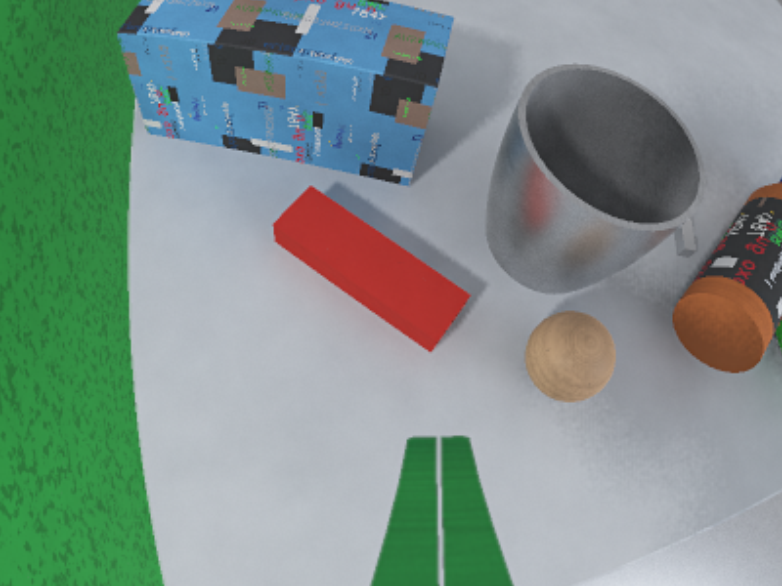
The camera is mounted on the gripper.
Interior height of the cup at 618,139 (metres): 0.083
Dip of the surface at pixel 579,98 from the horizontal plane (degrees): 88
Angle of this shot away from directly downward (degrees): 25
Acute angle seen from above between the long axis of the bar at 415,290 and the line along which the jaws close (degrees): 34
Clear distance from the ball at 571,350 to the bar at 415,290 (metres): 0.033
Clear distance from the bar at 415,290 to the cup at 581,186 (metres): 0.028
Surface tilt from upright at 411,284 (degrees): 90
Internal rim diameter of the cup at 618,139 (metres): 0.085
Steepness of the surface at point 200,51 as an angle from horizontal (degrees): 89
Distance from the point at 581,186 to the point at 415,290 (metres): 0.121
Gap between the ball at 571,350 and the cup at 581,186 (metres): 0.014
